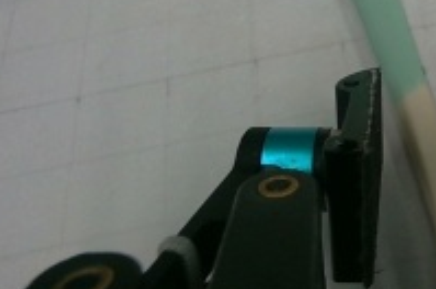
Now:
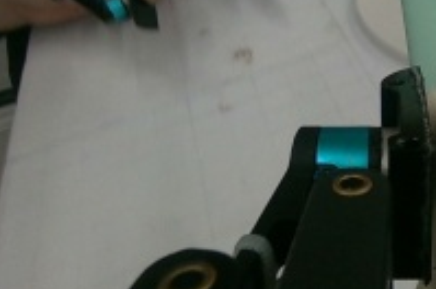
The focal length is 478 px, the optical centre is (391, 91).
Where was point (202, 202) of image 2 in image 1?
out of view
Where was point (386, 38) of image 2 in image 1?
out of view
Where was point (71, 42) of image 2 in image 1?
out of view
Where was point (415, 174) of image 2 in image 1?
on the gripper
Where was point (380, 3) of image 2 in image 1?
out of view
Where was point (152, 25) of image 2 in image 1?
out of view
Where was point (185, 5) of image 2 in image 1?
out of view
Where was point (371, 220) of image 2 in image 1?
on the gripper
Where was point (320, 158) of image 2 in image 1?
on the gripper
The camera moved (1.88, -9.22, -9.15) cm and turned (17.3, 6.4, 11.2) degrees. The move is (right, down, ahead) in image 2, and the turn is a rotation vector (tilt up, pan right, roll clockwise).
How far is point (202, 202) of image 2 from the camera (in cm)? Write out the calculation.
Match in image 1: out of view, so can't triangulate
Depth: about 27.8 cm
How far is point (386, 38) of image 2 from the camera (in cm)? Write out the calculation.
Match in image 1: out of view, so can't triangulate
Depth: about 35.3 cm
